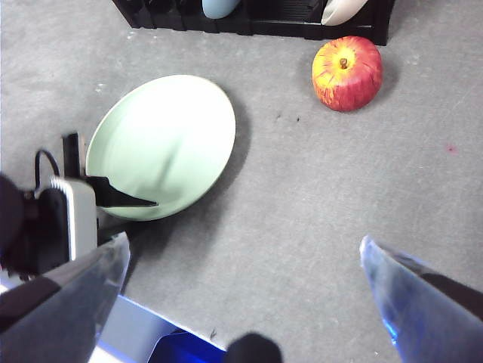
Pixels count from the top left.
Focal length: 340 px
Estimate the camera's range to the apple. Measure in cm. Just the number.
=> 33.3
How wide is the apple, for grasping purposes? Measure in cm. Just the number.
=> 6.9
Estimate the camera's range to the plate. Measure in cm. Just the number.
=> 44.4
